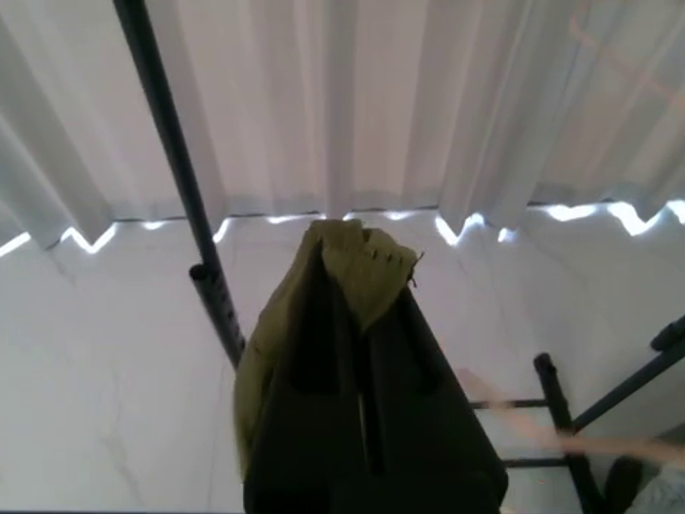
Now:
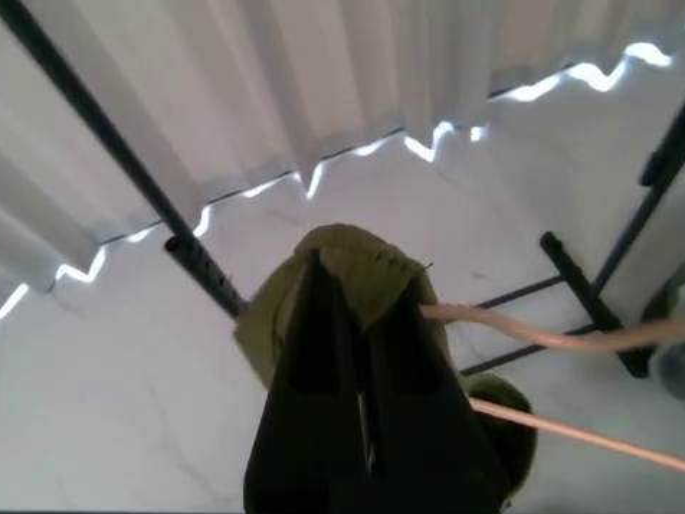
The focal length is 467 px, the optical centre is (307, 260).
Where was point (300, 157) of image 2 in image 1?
[332, 202]
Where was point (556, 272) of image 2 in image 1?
[541, 396]
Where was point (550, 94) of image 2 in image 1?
[583, 221]
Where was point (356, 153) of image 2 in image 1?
[386, 215]
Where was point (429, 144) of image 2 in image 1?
[457, 230]
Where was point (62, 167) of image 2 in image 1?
[106, 139]
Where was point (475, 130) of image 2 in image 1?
[504, 231]
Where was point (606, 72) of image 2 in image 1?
[643, 218]
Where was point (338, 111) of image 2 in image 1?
[383, 173]
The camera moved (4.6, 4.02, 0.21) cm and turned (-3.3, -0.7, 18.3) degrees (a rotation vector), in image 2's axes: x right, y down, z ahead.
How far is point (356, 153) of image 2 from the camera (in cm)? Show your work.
Match in image 1: (386, 215)
Lens distortion: small
Corrected for the turn = (386, 215) rotated by (3.3, 0.7, -18.3) degrees = (370, 164)
Parallax in x = 370 - 356 = 14 px
Pixels from centre = 370 - 307 = 63 px
Depth = (focal length * move right - pixels from centre * move ahead) / parallax = (467 * 4.6 - 63 * 0.21) / 14 = (2148.2 - 13.23) / 14 = 2134.97 / 14 = 152.5 cm
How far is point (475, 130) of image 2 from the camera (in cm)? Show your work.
Match in image 1: (504, 231)
Lens distortion: small
Corrected for the turn = (504, 231) rotated by (3.3, 0.7, -18.3) degrees = (489, 142)
Parallax in x = 489 - 475 = 14 px
Pixels from centre = 489 - 307 = 182 px
Depth = (focal length * move right - pixels from centre * move ahead) / parallax = (467 * 4.6 - 182 * 0.21) / 14 = (2148.2 - 38.22) / 14 = 2109.98 / 14 = 150.7 cm
